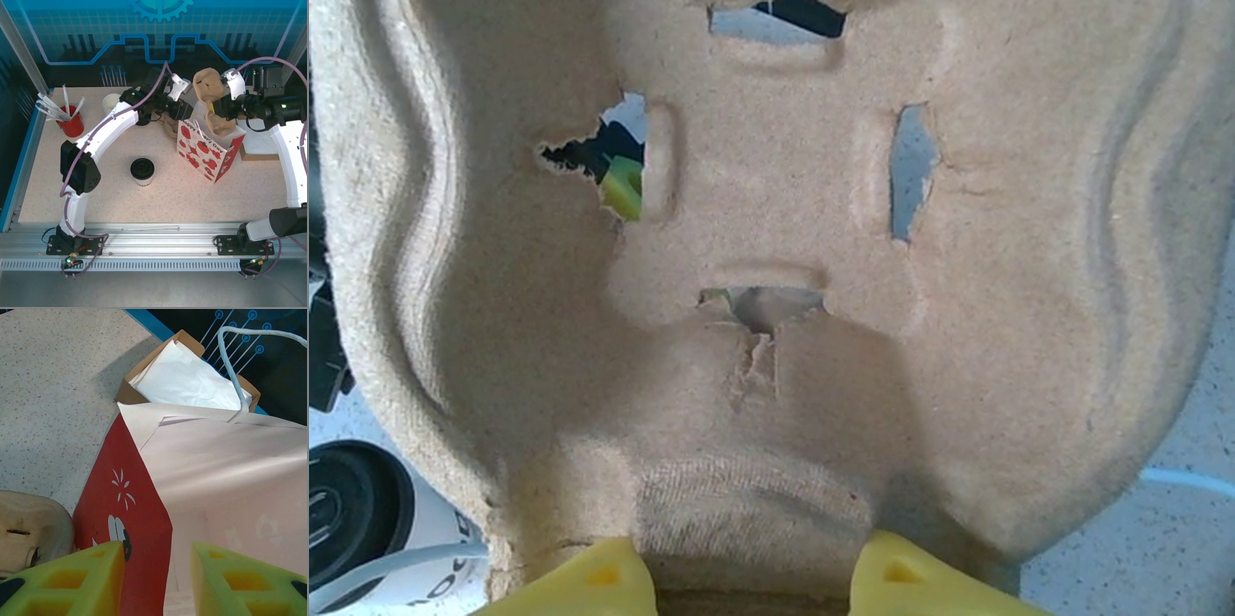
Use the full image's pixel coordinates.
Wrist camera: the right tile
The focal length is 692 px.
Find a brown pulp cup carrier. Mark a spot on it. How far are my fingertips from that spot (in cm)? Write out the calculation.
Where the fingertips would meet: at (755, 579), depth ≈ 9.3 cm
Brown pulp cup carrier: at (778, 126), depth ≈ 11.6 cm
Forward = object depth − fingertip depth = 11.6 − 9.3 = 2.3 cm
Right of the fingertips ≈ 0.4 cm
Down from the fingertips ≈ -6.8 cm
Straight-line distance = √(forward² + right² + down²) = √(2.3² + 0.4² + (-6.8)²) = 7.2 cm
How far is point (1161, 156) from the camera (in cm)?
7.8
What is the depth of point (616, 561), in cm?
8.3
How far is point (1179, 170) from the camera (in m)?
0.08
